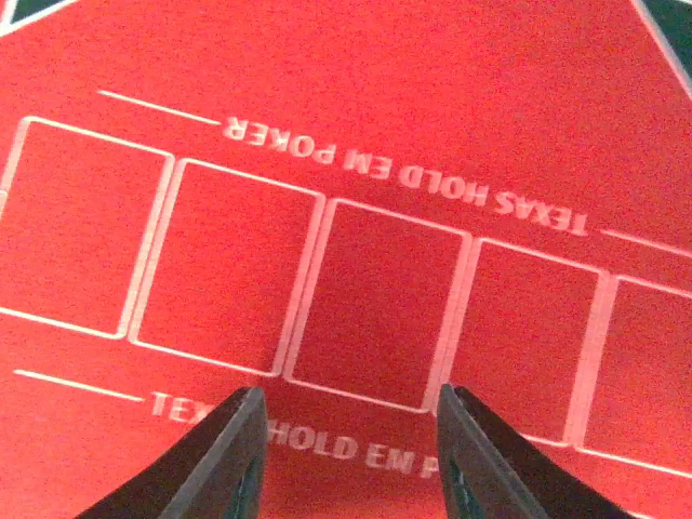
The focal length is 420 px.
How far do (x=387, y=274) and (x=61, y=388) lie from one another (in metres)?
0.081

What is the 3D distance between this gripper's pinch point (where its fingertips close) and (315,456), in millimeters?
16

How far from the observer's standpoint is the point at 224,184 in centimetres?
10.1

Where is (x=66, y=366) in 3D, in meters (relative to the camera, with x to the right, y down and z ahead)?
(-0.064, 0.025, 0.097)

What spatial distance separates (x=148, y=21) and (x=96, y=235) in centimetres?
5.3

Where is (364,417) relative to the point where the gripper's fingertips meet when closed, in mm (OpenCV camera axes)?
(3, 4, 6)

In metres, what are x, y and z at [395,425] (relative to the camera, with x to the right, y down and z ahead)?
(0.012, 0.040, 0.102)

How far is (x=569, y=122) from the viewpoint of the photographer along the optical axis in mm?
108

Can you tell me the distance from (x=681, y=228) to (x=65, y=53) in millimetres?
160

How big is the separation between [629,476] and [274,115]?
0.127 metres

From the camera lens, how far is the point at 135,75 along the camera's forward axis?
101mm

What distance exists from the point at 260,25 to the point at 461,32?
51mm

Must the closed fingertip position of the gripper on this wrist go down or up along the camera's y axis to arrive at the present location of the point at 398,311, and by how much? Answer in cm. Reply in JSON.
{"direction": "up", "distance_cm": 2.2}

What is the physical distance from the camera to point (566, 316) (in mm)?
106

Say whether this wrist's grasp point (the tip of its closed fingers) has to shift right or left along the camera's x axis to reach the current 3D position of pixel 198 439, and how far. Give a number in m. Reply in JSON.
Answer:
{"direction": "left", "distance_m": 0.025}

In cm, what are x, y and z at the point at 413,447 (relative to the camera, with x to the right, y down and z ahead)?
(1.7, 4.6, 10.2)

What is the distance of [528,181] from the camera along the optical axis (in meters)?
0.107

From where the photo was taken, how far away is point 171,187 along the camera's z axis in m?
0.100

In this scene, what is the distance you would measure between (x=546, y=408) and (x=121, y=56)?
0.443ft

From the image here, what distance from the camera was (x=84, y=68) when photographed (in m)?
0.100

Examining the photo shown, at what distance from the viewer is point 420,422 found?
10.2 cm

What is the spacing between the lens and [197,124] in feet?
0.332
